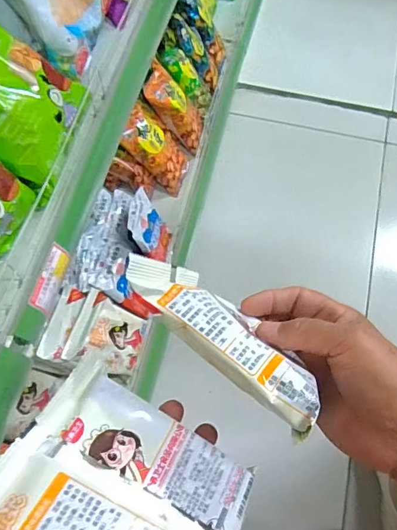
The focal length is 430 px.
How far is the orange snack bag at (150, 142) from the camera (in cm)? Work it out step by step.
Endpoints: (137, 101), (175, 195)
Real size ≈ 18.7 cm
Size in pixels = √((175 - 137)² + (195 - 101)²) = 101 px
Depth = focal length · real size / size in pixels = 430 · 18.7 / 101 = 79.6 cm
